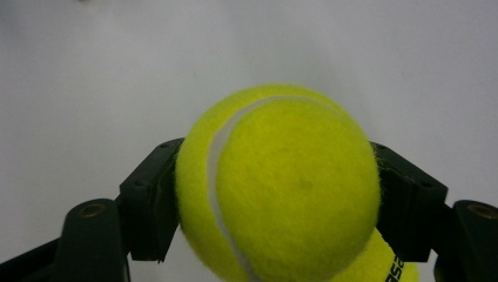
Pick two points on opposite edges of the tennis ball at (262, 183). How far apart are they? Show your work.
Real span ≈ 5.8 cm
Edges: (176, 183), (378, 183)
Apparent span = 378 - 176 = 202 px
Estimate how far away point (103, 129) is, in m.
0.17
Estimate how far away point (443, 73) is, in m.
0.20
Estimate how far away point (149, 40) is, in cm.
17.8
